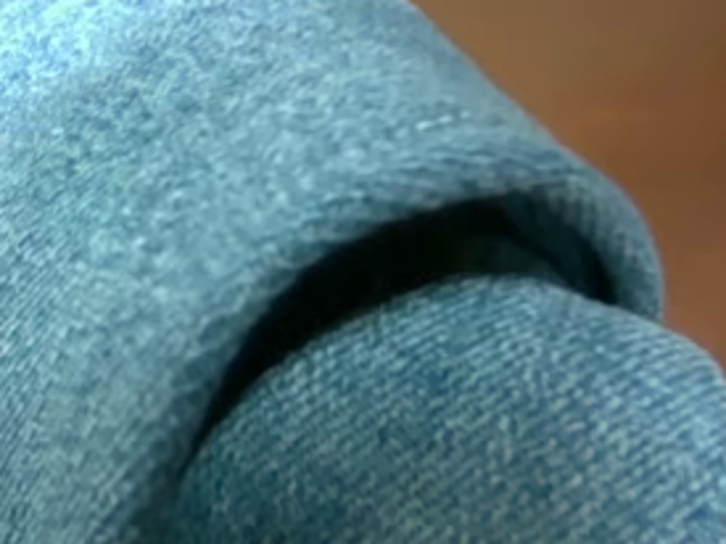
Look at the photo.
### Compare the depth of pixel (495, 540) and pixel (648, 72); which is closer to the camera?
pixel (495, 540)

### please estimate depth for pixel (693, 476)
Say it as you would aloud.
six centimetres

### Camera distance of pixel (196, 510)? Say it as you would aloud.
six centimetres

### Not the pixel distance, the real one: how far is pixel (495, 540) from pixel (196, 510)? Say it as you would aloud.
two centimetres

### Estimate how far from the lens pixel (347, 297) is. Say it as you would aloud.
seven centimetres

